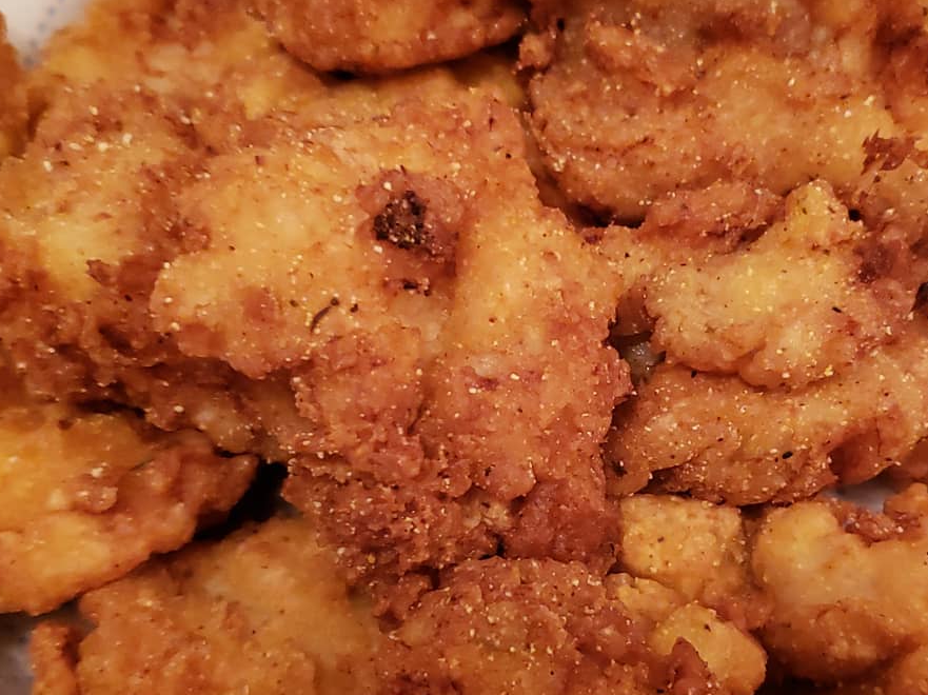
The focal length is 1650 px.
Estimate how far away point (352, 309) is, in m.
0.28
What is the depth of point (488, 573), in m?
0.28
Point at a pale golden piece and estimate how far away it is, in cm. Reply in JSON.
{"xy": [408, 329], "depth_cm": 28.1}
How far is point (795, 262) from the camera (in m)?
0.30
